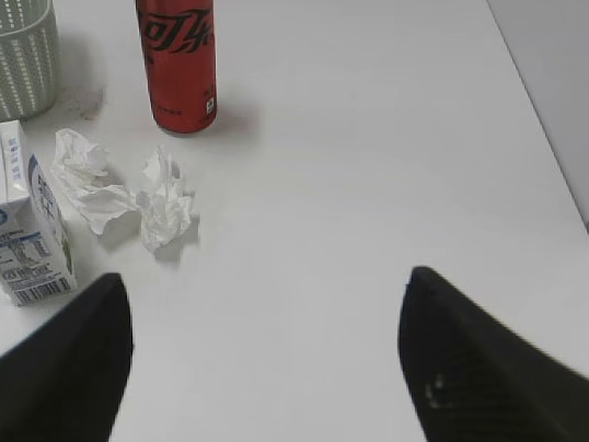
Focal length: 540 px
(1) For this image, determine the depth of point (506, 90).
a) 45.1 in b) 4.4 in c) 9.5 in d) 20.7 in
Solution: d
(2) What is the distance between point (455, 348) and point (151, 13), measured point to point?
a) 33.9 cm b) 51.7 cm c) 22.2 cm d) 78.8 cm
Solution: a
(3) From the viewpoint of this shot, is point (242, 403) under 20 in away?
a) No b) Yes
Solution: b
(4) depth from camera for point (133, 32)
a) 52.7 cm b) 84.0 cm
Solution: a
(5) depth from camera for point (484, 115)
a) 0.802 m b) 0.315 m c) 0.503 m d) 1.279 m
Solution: c
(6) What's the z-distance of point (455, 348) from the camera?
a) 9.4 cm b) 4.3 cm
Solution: a
